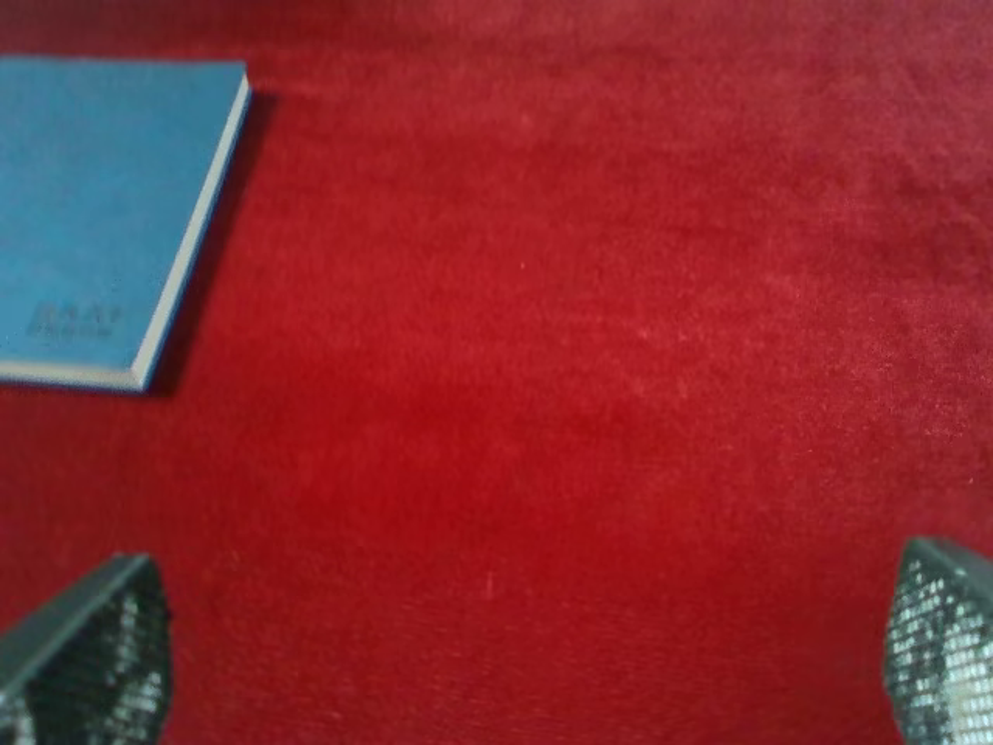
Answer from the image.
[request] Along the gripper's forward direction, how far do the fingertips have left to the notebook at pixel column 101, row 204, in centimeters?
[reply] 36.8cm forward.
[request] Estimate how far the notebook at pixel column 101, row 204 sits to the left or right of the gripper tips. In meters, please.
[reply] Estimate: 0.198m to the left.
